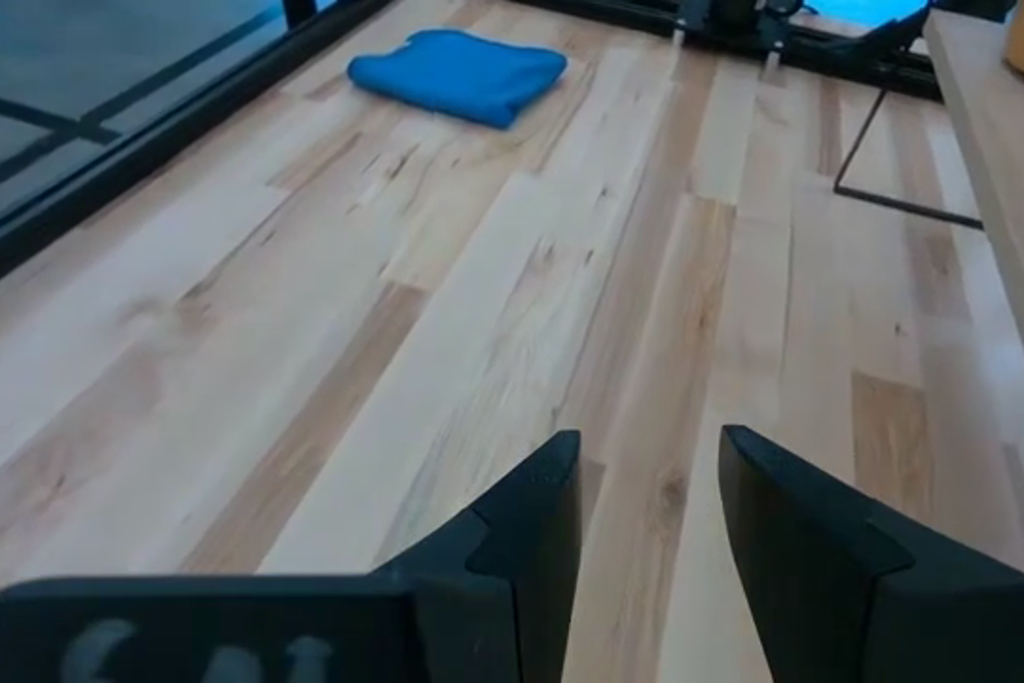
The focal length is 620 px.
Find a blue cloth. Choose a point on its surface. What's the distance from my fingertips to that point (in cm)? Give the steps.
Where the fingertips would meet: at (649, 455), depth ≈ 11.0 cm
Blue cloth: at (469, 76), depth ≈ 54.3 cm
Forward = object depth − fingertip depth = 54.3 − 11.0 = 43.3 cm
Right of the fingertips ≈ -11.9 cm
Down from the fingertips ≈ -25.9 cm
Straight-line distance = √(forward² + right² + down²) = √(43.3² + (-11.9)² + (-25.9)²) = 51.8 cm
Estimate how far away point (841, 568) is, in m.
0.064
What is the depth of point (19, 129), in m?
1.739
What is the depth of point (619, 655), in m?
0.260
